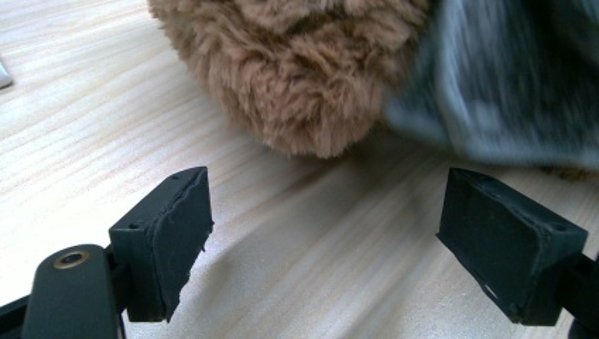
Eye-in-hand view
The direct distance between the grey cloth @ (509, 78) and the surface at (483, 216) works out to 0.043 m.
From the viewpoint of this photo, the grey cloth @ (509, 78) is 0.088 m away.
The distance separating the surface at (362, 181) and the surface at (136, 144) is roughly 0.102 m.
In this photo, of the surface at (547, 165) and the surface at (377, 302), the more distant one is the surface at (547, 165).
